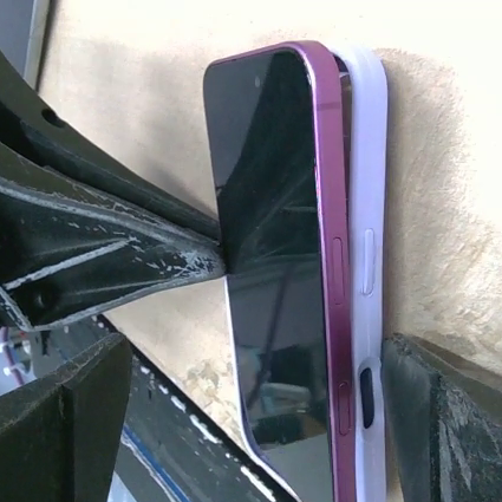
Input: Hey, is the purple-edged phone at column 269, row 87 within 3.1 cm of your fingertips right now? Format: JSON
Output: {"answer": false}
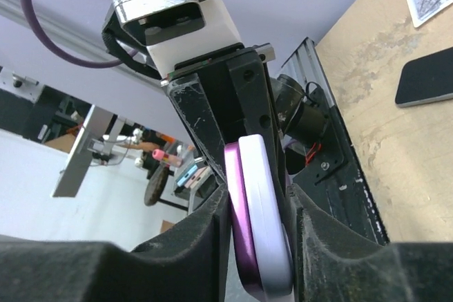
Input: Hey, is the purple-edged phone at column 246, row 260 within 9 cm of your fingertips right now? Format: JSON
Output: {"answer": true}
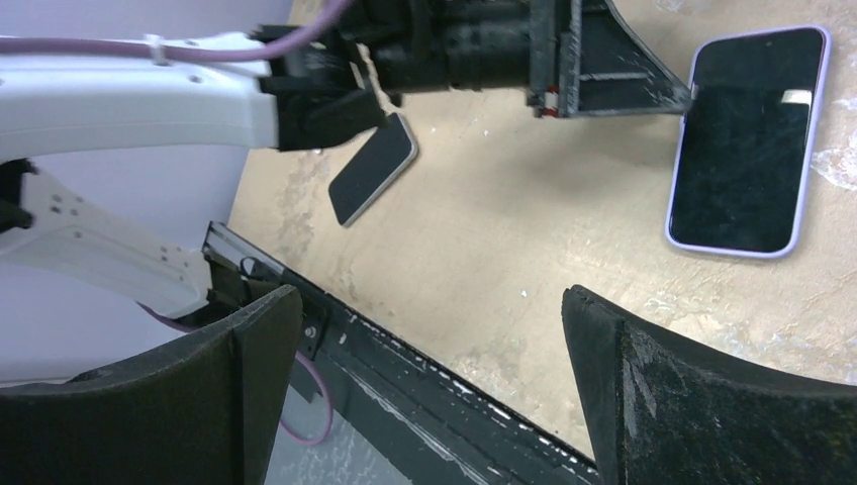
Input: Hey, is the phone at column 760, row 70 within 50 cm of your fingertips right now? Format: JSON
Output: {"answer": true}
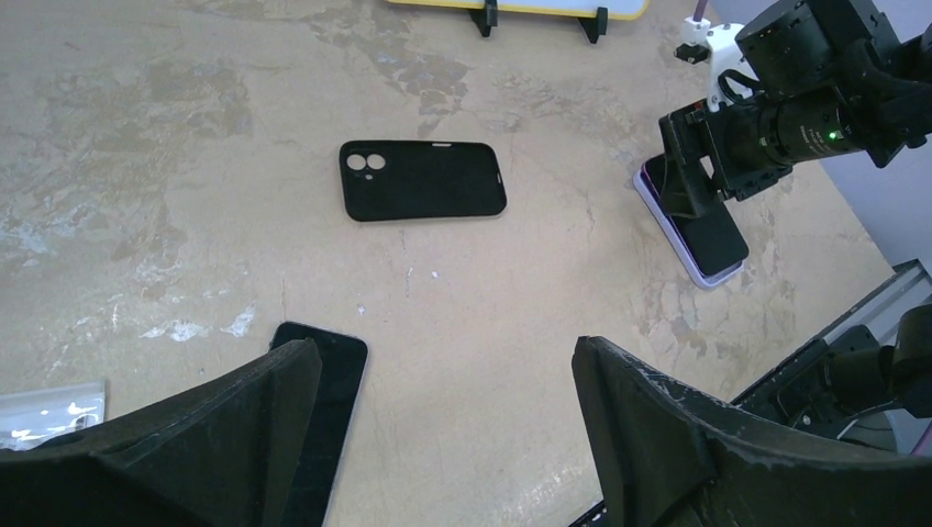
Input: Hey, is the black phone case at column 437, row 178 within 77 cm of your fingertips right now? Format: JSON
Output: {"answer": true}
